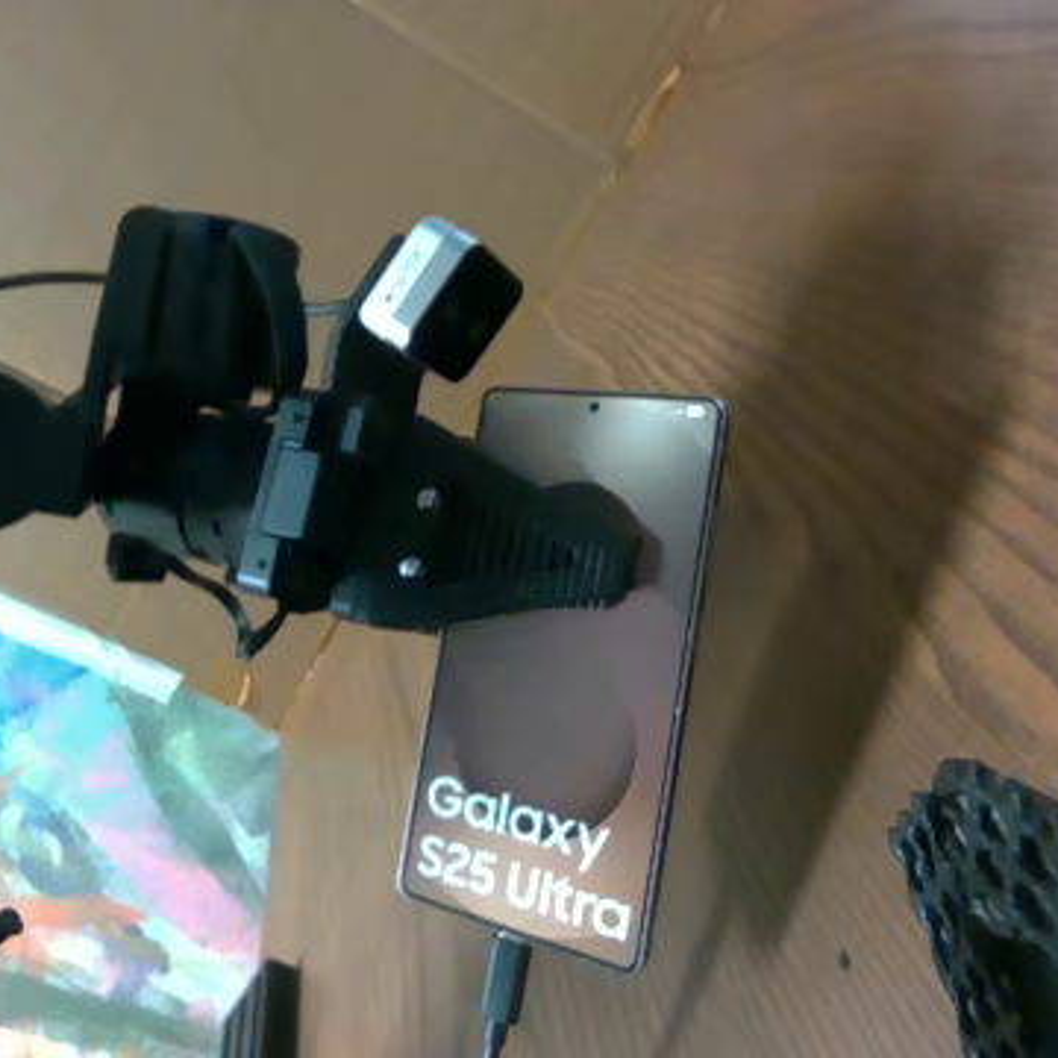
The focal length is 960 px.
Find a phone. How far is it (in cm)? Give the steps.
Position in the image: (533, 853)
Opposite edges: (442, 647), (686, 687)
Size in the image = √((686 − 442)² + (687 − 647)²) = 247 px
Actual size ≈ 7.6 cm
Depth = focal length × actual size ÷ size in the image = 960 × 7.6 ÷ 247 = 29.5 cm
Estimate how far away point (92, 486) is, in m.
0.342
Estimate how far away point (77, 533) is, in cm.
86.7
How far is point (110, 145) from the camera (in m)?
0.745
